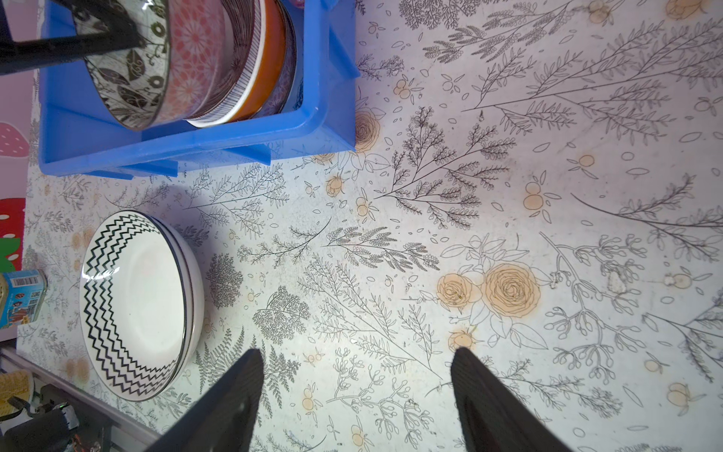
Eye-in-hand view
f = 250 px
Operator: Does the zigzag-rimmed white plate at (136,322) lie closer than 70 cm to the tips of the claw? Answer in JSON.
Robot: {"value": true}
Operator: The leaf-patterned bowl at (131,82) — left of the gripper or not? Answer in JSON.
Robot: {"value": true}
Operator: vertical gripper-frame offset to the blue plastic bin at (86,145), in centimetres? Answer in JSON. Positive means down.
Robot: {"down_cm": -2.4}
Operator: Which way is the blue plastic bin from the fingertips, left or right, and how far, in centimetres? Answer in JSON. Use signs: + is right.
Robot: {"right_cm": -33.2}
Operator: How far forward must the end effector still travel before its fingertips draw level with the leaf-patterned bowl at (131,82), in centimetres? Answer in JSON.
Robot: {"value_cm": 11.3}
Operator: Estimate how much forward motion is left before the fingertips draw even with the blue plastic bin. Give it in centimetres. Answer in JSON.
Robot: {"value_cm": 26.1}
